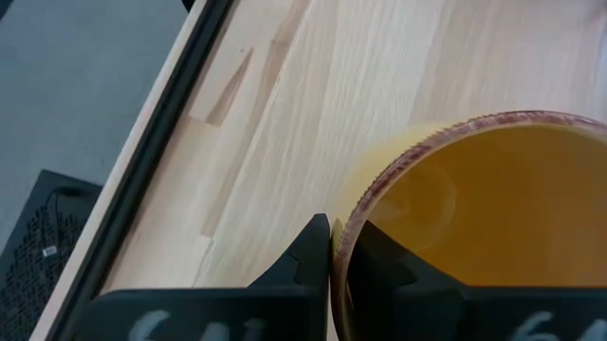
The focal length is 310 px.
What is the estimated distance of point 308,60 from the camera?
0.660ft

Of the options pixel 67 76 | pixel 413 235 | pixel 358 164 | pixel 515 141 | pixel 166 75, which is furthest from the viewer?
pixel 67 76

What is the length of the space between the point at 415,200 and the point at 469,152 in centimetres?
3.2

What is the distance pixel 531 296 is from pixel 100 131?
145.7cm

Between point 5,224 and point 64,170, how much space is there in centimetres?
28.2

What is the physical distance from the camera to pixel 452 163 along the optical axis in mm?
125

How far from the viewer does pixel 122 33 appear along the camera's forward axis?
50.61 inches

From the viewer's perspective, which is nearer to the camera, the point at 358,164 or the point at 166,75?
the point at 358,164

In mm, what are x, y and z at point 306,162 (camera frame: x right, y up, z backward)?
(0, 7, -188)

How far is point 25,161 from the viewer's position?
1184mm

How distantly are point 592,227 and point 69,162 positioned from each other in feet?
4.88

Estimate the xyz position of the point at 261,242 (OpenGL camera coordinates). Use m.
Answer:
(-0.026, -0.040, -0.179)

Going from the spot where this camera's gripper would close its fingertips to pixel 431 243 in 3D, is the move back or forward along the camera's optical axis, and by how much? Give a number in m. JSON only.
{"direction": "forward", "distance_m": 0.028}

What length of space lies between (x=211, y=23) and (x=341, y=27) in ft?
0.71

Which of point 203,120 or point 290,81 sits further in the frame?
point 203,120

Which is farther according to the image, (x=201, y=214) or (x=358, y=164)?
(x=201, y=214)

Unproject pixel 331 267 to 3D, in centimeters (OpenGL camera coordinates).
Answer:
(0.6, -2.4, -8.0)

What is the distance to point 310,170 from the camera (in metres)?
0.19

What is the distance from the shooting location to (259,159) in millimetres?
188

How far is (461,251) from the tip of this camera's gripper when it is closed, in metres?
0.06

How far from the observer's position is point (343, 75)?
199 millimetres

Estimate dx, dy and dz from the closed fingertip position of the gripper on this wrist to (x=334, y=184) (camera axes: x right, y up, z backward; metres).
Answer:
(0.007, 0.013, -0.076)

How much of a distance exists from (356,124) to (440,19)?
97 mm

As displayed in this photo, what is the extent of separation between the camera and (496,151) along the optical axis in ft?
0.36

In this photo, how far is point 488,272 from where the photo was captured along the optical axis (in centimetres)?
12.4

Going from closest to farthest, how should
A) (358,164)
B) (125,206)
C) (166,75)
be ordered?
(358,164)
(125,206)
(166,75)

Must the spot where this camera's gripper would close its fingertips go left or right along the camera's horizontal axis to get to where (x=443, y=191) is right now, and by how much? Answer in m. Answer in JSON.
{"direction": "right", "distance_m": 0.049}
